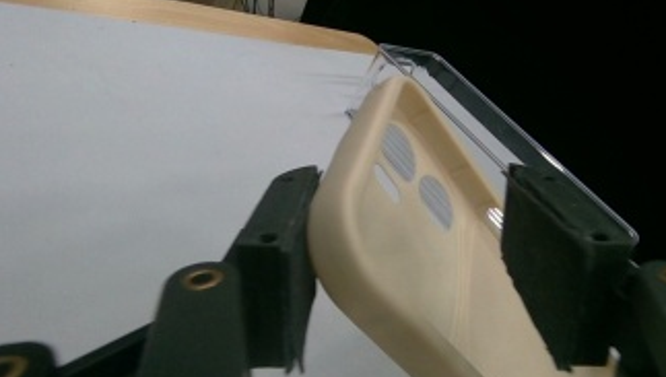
Q1. Which sits closer to the camera, point (x=380, y=116) or point (x=190, y=120), in this frame?
A1. point (x=380, y=116)

Q2. So how far away from us is the tray located at (x=467, y=91) in this picture? [inches] A rough figure will do. Write missing for anything that's not in the picture.
A2. about 16 inches

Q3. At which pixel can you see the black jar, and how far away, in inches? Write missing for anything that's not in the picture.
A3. missing

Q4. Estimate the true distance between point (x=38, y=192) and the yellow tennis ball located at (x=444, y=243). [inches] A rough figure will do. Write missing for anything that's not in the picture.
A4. missing

